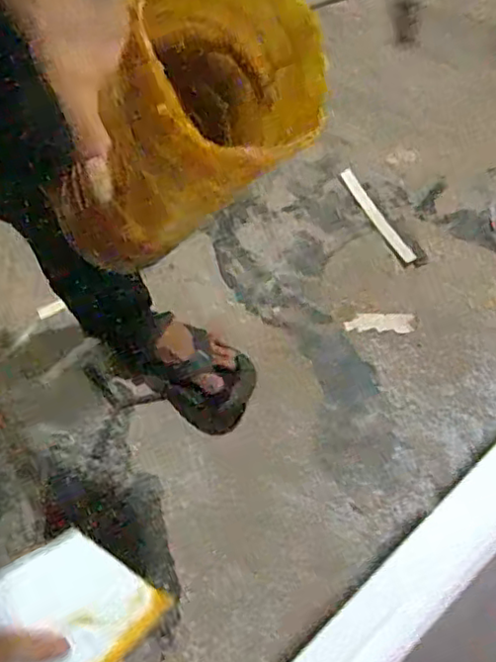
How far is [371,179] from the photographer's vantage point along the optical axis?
3.584 ft

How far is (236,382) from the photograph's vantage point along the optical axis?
0.887m

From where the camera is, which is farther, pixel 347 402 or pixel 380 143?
pixel 380 143

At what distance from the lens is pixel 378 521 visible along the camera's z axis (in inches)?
33.49

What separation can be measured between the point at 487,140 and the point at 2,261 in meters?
0.876

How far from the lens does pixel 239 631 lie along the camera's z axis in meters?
0.811

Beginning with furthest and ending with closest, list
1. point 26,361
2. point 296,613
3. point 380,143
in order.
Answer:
point 380,143 > point 26,361 > point 296,613

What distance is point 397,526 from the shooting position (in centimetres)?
84.6

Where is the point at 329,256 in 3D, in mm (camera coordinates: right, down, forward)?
(136, -122, 1034)

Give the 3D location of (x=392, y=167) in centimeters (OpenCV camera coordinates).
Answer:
(25.5, -28.5, 110.3)

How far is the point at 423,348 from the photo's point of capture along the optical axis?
965mm

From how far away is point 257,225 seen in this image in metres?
1.058

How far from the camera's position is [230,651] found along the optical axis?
80.0cm

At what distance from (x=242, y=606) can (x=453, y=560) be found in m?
0.541

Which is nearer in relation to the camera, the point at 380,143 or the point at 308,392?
the point at 308,392

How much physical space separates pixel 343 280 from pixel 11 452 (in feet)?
1.904

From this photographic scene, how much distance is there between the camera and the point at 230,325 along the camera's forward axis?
1016 millimetres

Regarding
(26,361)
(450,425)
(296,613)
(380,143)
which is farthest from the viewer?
(380,143)

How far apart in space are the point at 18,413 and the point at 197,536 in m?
0.339

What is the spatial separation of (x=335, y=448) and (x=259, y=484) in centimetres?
12.4

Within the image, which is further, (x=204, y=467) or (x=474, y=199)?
(x=474, y=199)

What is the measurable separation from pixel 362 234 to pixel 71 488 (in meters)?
0.610

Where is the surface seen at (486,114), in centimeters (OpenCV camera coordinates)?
(44.7, -40.3, 117.0)
